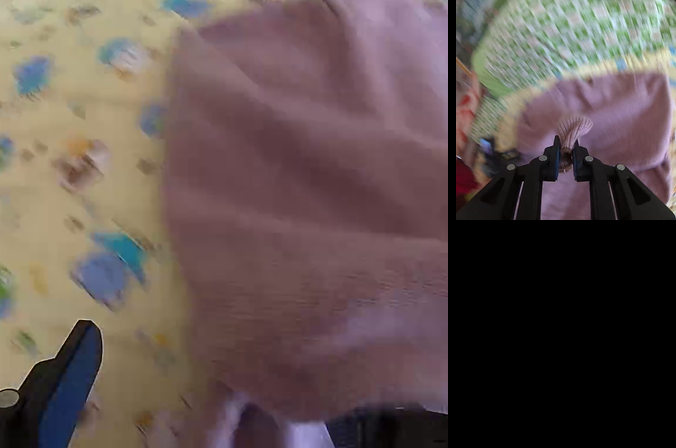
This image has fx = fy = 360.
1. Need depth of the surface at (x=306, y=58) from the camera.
Approximately 18.2 cm
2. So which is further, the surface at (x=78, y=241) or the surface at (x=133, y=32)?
The surface at (x=133, y=32)
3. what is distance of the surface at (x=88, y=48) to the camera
Approximately 19.4 cm
